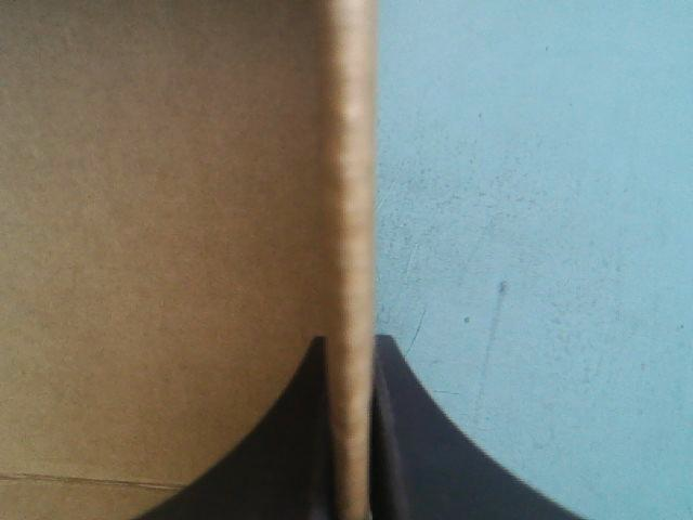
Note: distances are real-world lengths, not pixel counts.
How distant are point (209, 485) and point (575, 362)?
1.250 ft

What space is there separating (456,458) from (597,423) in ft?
1.194

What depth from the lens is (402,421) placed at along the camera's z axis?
3.29 inches

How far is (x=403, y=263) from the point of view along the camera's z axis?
41.5 cm

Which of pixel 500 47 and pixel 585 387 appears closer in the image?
pixel 585 387

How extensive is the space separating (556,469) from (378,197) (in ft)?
0.764

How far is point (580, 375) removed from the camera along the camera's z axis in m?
0.390

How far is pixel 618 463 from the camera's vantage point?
37.5cm

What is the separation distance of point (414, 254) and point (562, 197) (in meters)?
0.127

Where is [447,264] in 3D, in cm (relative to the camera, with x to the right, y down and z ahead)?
(7.9, 2.3, 41.3)

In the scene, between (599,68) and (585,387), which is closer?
(585,387)

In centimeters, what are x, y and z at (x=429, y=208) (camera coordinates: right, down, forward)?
(6.7, -2.1, 42.6)

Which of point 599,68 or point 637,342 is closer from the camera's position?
point 637,342

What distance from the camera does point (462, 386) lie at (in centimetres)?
38.9

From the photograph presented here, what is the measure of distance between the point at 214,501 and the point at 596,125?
0.457 meters

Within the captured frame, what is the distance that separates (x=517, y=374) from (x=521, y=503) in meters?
0.352

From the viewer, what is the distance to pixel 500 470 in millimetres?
70

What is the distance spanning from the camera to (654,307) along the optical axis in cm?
40.4

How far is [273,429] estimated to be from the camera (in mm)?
82

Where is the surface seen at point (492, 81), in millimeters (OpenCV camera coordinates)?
(124, -130, 456)

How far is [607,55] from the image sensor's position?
46.1 cm
